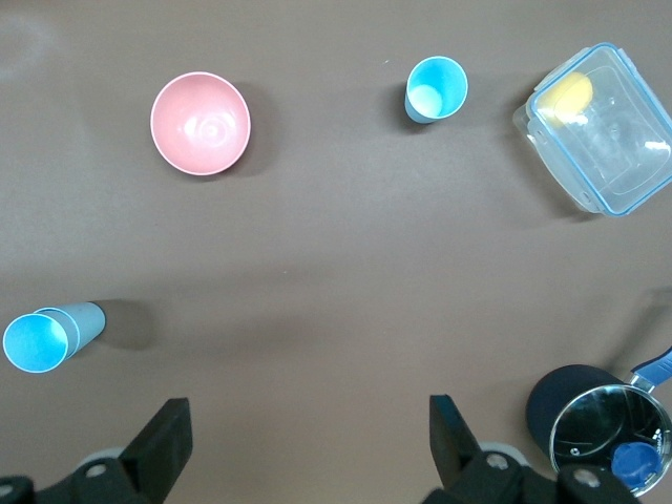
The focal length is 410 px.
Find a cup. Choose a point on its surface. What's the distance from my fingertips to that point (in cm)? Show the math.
Where the fingertips would meet: pixel (311, 401), depth ≈ 16.4 cm
Cup: pixel (437, 86), depth ≈ 56.9 cm
Ahead = object depth - fingertip depth = 56.9 - 16.4 = 40.5 cm
Right of the fingertips ≈ 15.0 cm
Down from the fingertips ≈ -29.5 cm
Total distance = √(ahead² + right² + down²) = √(40.5² + 15.0² + (-29.5)²) = 52.3 cm
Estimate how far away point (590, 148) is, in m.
0.54
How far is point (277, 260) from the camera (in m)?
0.61
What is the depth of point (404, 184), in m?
0.60
